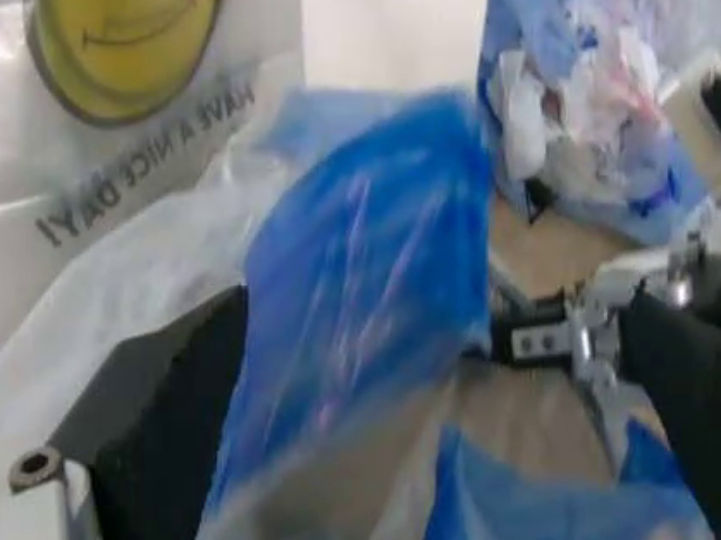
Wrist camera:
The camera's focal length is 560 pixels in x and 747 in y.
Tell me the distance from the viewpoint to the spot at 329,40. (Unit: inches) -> I'd say 21.8 in.
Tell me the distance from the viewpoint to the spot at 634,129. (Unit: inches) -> I'd say 34.4 in.
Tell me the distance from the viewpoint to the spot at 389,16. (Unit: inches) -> I'd say 24.2 in.
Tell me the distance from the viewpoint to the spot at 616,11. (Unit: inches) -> I'd say 39.4 in.
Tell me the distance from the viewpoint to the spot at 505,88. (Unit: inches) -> I'd say 35.6 in.
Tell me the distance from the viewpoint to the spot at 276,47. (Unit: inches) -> I'd say 19.5 in.
